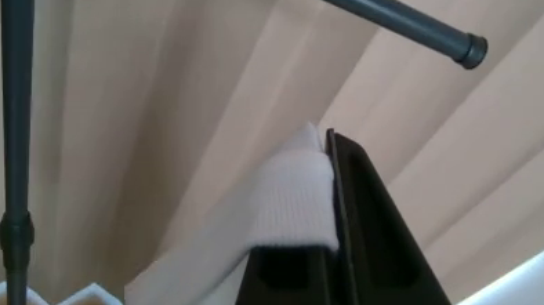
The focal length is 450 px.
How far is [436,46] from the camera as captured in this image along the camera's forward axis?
0.315 metres

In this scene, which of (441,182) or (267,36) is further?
(441,182)

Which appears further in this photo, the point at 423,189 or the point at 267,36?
the point at 423,189

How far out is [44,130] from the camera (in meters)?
0.730

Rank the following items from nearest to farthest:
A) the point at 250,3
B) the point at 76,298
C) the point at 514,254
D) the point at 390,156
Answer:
the point at 250,3 → the point at 390,156 → the point at 514,254 → the point at 76,298

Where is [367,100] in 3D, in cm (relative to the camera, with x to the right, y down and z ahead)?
(15.1, -8.1, 69.1)

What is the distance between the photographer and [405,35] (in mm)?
313

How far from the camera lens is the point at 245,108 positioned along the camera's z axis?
722 mm

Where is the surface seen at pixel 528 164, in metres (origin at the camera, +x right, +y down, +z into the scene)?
(0.449, 0.022, 0.758)

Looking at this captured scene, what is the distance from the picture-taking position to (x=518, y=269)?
979 mm

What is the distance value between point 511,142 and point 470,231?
10.13 inches

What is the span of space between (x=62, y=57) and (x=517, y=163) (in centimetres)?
74.7

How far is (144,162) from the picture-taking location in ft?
2.841

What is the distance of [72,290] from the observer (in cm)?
116.7

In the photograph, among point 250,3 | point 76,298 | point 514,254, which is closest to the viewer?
point 250,3

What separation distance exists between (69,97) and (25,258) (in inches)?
10.68

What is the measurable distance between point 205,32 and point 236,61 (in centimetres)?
6.1

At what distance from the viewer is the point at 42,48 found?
0.634 meters

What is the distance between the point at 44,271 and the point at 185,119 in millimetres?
578

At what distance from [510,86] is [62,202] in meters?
0.814

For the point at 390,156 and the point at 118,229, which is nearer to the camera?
the point at 390,156

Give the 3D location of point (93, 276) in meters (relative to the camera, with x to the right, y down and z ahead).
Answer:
(-0.465, 0.326, 1.171)

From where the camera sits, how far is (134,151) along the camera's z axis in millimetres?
860
